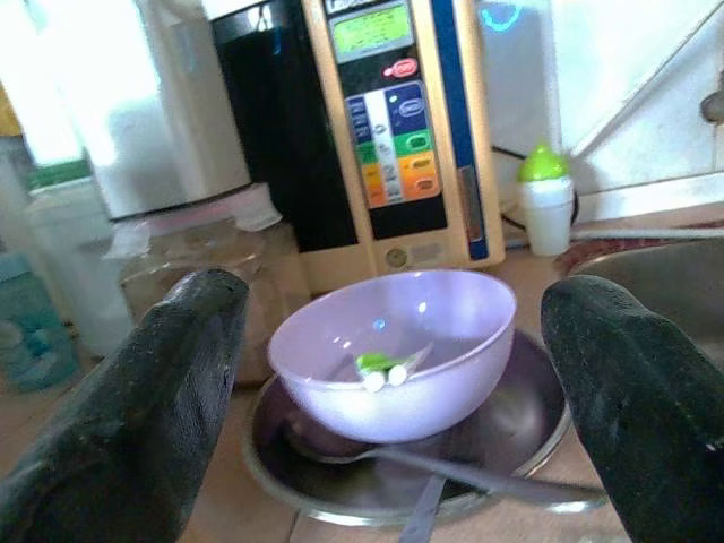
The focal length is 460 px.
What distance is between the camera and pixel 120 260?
0.325m

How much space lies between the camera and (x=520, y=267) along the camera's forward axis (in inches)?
18.81

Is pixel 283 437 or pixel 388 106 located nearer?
pixel 283 437

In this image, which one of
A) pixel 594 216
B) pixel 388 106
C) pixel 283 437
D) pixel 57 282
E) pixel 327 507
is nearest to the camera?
pixel 327 507

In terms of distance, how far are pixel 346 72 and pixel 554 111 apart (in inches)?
11.01

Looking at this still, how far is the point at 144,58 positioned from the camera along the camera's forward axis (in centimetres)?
28.5

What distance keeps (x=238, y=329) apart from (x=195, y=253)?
0.250 metres

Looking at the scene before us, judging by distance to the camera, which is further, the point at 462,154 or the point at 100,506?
the point at 462,154

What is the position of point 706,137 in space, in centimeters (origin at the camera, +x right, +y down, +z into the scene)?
(39.3, -15.0, 52.6)

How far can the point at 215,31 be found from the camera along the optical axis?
0.411 metres

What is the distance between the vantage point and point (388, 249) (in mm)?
445

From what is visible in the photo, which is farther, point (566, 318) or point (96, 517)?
point (566, 318)

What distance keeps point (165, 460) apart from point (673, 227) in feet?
1.869

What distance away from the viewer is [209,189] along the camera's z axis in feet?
1.046

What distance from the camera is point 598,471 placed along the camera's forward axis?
0.261 ft

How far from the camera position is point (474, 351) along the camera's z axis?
218 mm

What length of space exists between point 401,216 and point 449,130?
0.089 metres

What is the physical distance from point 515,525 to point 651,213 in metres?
0.489

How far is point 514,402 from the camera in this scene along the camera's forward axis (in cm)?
26.1

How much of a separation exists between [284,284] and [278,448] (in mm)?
142

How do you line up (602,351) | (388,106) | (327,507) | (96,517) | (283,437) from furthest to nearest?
(388,106) > (283,437) > (327,507) > (602,351) > (96,517)

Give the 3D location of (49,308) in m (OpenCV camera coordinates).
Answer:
(-0.323, 0.042, 0.456)

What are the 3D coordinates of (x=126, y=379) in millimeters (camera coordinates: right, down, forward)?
(-33, 15, 62)
